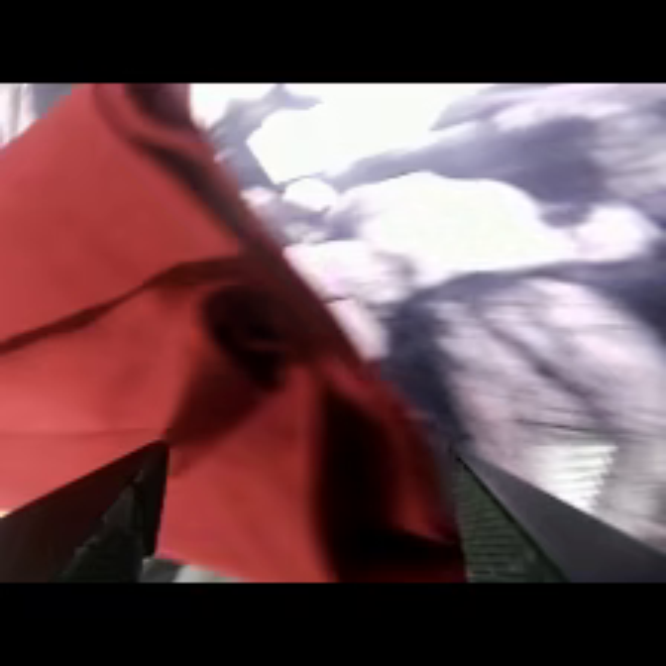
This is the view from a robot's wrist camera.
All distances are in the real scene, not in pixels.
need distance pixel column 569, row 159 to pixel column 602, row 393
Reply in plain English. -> approx 55 millimetres
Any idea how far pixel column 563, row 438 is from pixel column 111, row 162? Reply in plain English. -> I get 138 millimetres.
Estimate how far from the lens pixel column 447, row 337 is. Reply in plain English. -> It's about 167 millimetres away.
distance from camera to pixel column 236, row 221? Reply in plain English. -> That's 179 millimetres.
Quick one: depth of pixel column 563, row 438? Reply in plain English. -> Looks like 166 millimetres.
